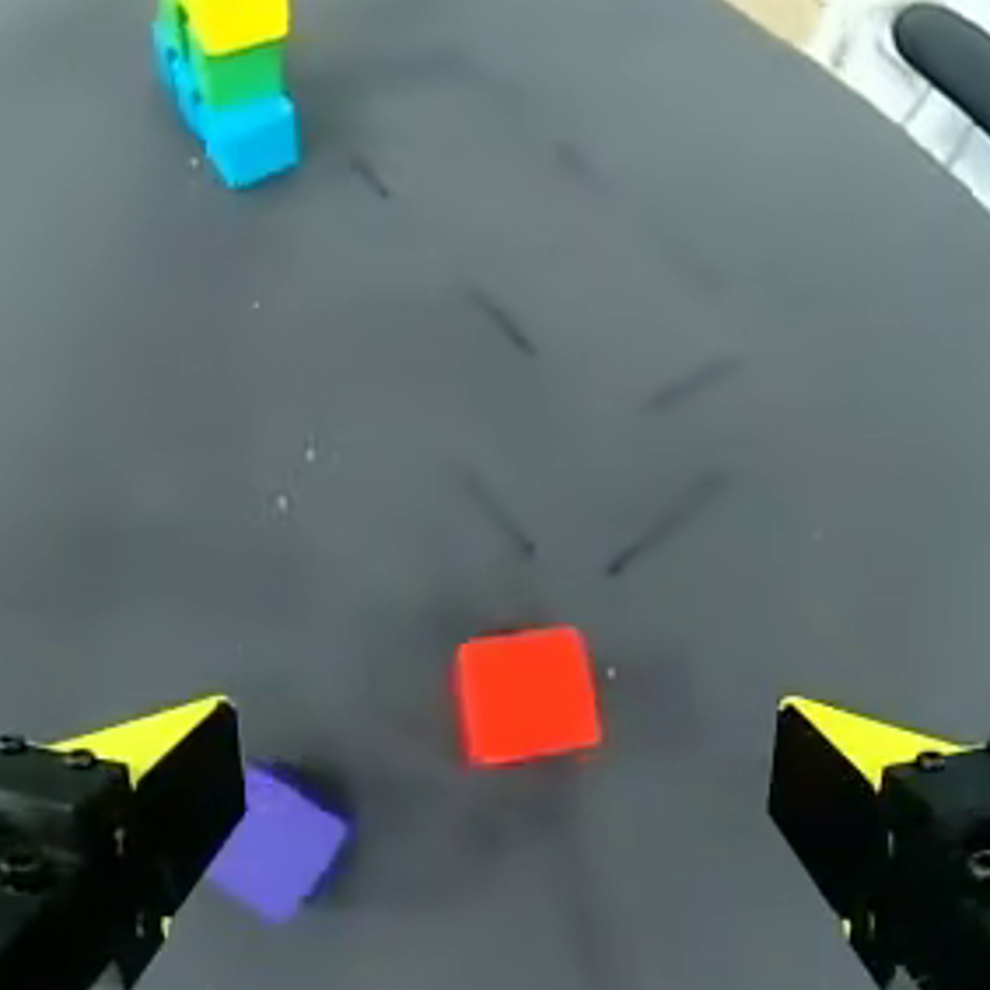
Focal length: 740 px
the red cube at [522, 683] how wide
[cm]
3.2 centimeters
Estimate, in the real 3D scene, the distance from the red cube at [522, 683] to the purple cube at [281, 851]. [cm]
7.0 centimeters
Looking at this photo, what's the depth of the red cube at [522, 683], in cm?
16.9 centimeters
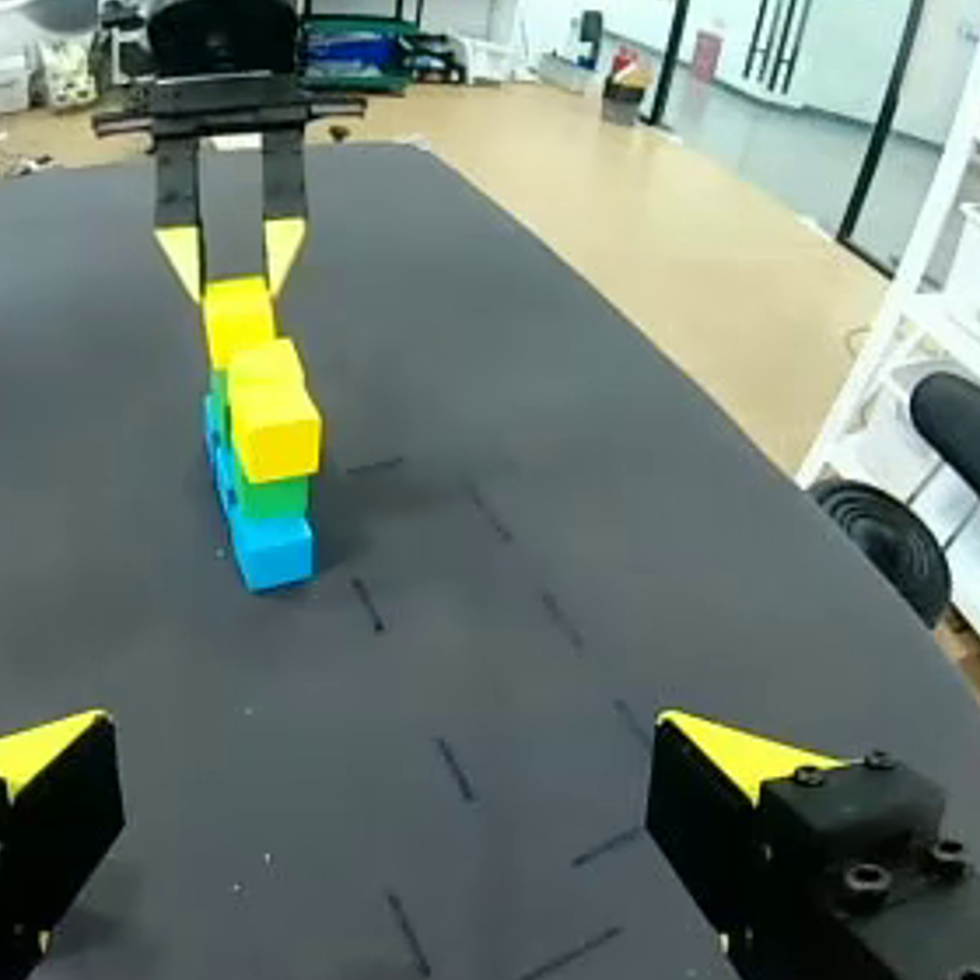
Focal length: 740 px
the yellow cube at [274, 418] how wide
[cm]
3.5 centimeters
Looking at this photo, what's the depth of the yellow cube at [274, 418], in cm?
29.0 centimeters
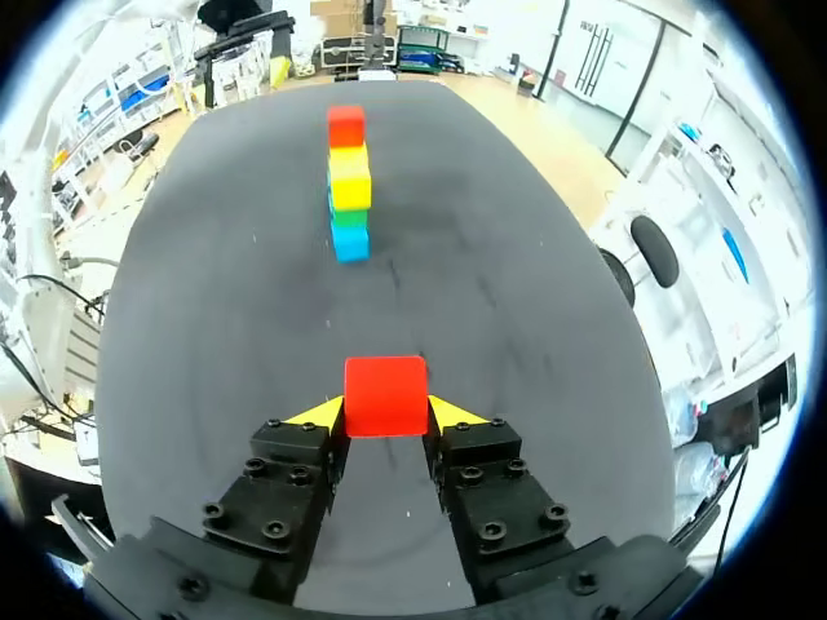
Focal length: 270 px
Looking at this photo, what's the depth of the red cube at [385, 388], in cm?
9.2 centimeters
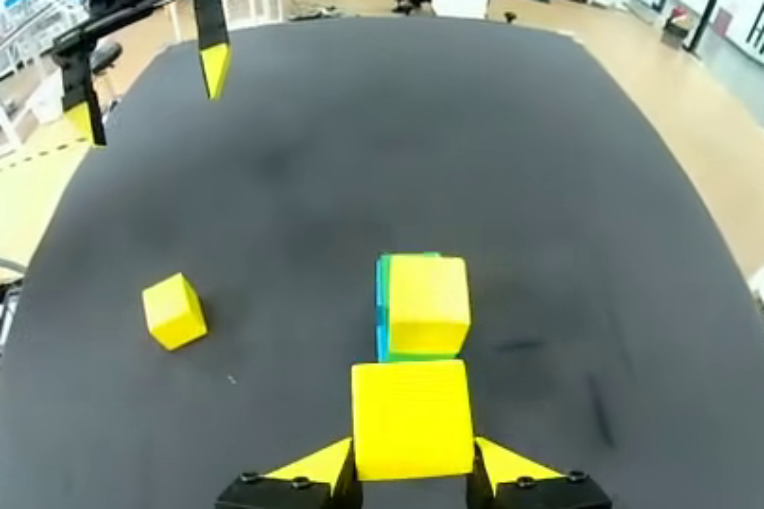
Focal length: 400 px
Looking at this photo, what's the depth of the yellow cube at [413, 434], in cm?
9.7 centimeters
